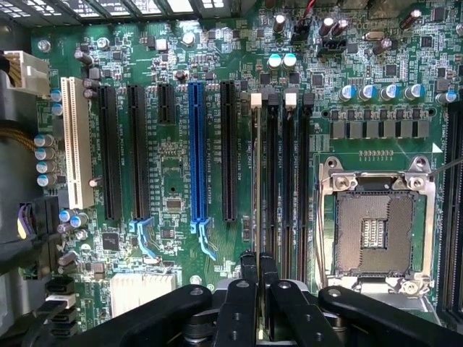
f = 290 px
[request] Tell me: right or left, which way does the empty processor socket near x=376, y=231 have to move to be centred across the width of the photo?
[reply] Left.
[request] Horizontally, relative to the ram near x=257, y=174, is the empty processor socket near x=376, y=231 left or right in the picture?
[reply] Right.
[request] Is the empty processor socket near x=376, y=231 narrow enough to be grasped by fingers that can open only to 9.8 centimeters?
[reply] Yep.
